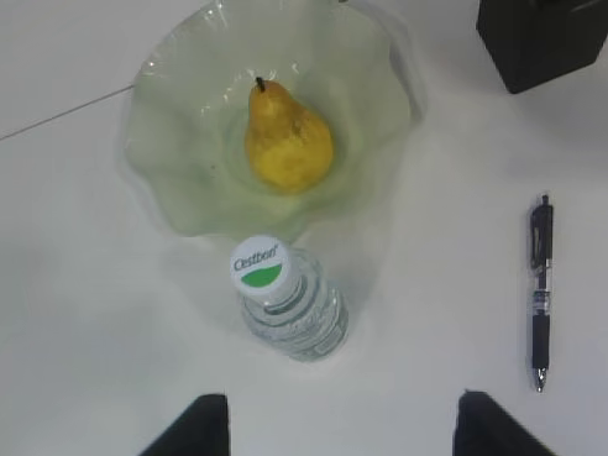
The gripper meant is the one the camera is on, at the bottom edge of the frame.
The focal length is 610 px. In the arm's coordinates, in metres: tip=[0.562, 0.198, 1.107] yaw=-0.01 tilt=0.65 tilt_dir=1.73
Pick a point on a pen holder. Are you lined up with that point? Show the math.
Pen holder: at (539, 40)
Going straight down, the gripper lands at: (390, 447)
Gap right in the picture ≈ 0.111 m
Gap up in the picture ≈ 0.276 m
Picture right, in the arm's axes = (cos(yaw), sin(yaw)) = (cos(-0.01), sin(-0.01)) = (1.000, -0.010)
Picture up, in the arm's axes = (-sin(yaw), cos(yaw)) = (0.010, 1.000)
Move = gap right × picture right + gap up × picture up = 0.111 × (1.000, -0.010) + 0.276 × (0.010, 1.000) = (0.114, 0.275) m
Goal = tip + move = (0.562, 0.198) + (0.114, 0.275) = (0.676, 0.473) m
Distance to move = √(0.114² + 0.275²) = 0.298 m
Lined up (within 0.02 m)? 0.298 ≥ 0.02, so no
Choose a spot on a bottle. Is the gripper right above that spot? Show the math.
Bottle: at (294, 309)
Going straight down, the gripper lands at: (390, 447)
Gap right in the picture ≈ -0.047 m
Gap up in the picture ≈ 0.072 m
Picture right, in the arm's axes = (cos(yaw), sin(yaw)) = (cos(-0.01), sin(-0.01)) = (1.000, -0.010)
Picture up, in the arm's axes = (-sin(yaw), cos(yaw)) = (0.010, 1.000)
Move = gap right × picture right + gap up × picture up = -0.047 × (1.000, -0.010) + 0.072 × (0.010, 1.000) = (-0.046, 0.072) m
Goal = tip + move = (0.562, 0.198) + (-0.046, 0.072) = (0.516, 0.270) m
Distance to move = √((-0.046)² + 0.072²) = 0.085 m
Lined up (within 0.02 m)? 0.085 ≥ 0.02, so no
